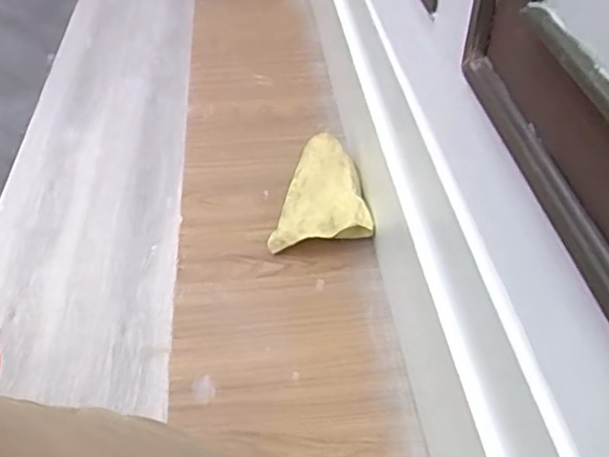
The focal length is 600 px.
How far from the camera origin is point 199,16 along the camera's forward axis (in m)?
1.43

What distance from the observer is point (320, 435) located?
27.30 inches

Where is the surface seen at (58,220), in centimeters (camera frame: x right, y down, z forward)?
(-36.0, -1.1, 87.7)

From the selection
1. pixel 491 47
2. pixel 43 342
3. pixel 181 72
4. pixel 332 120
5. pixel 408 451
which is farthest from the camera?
pixel 181 72

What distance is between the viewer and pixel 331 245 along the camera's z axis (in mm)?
900

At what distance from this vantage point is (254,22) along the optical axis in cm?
141.9

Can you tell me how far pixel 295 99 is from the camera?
1162mm

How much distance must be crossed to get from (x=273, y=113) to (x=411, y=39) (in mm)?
513

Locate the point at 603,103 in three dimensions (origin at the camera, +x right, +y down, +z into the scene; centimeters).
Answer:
(14.7, -6.1, 29.4)

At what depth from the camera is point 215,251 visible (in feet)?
2.97

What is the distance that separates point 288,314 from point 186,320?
0.455 feet

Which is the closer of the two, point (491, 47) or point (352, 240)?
point (491, 47)

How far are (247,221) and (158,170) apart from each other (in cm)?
20.7

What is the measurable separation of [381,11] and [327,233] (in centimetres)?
31.1

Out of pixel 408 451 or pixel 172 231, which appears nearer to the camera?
pixel 408 451

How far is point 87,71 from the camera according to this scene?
1.24 m

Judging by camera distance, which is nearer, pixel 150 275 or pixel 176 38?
pixel 150 275

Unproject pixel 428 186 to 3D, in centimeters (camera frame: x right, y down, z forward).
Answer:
(13.5, -4.5, 64.9)

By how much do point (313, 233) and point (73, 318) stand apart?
34.6 centimetres

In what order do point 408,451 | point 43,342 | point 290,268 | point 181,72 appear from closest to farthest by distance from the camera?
1. point 408,451
2. point 43,342
3. point 290,268
4. point 181,72

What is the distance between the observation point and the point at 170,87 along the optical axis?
49.15 inches

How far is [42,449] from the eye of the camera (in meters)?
0.44

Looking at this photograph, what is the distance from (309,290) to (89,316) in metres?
0.30
